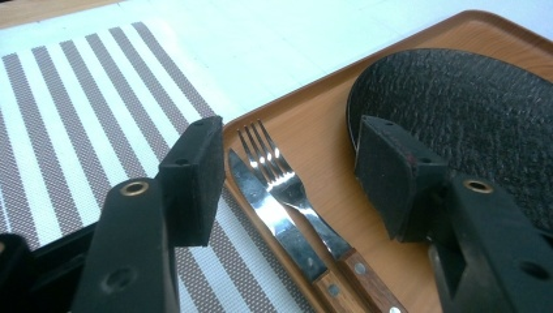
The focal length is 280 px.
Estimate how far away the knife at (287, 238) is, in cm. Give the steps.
Real size ≈ 1.2 cm
Edge pixels: (281, 244), (298, 230)
Size in pixels = √((298 - 281)² + (244 - 230)²) = 22 px
Depth = focal length · real size / size in pixels = 280 · 1.2 / 22 = 15.3 cm
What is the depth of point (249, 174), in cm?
17.0
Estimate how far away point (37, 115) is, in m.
0.183
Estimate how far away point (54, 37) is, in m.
0.221
